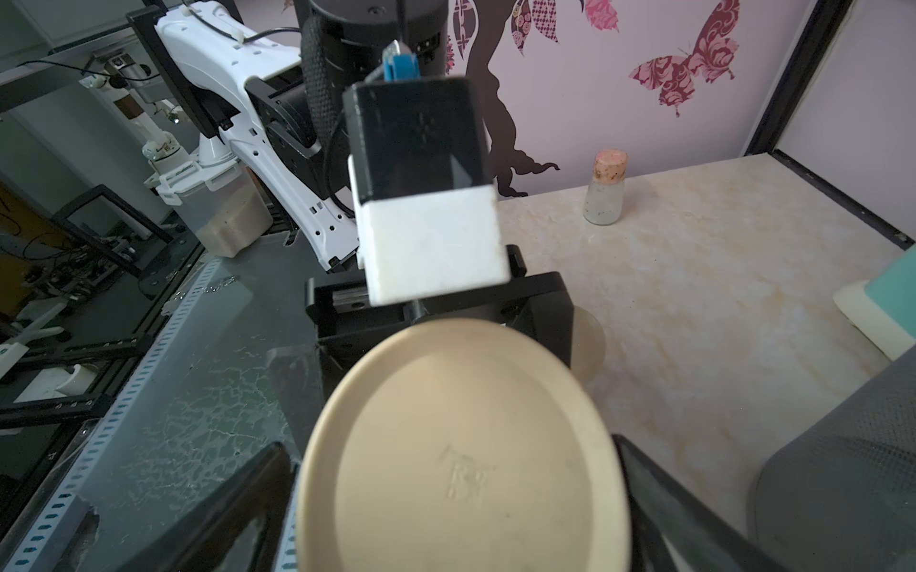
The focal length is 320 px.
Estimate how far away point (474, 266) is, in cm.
6.7
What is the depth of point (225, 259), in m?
0.75
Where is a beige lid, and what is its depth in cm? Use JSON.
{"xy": [463, 465], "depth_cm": 8.2}
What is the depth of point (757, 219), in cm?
52.6
